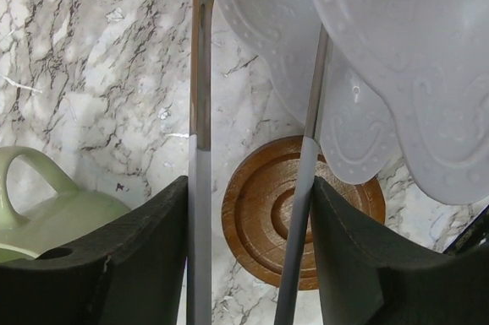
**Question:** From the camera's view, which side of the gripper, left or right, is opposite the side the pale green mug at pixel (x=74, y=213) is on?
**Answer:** right

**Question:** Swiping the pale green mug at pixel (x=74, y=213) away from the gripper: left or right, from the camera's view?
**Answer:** left

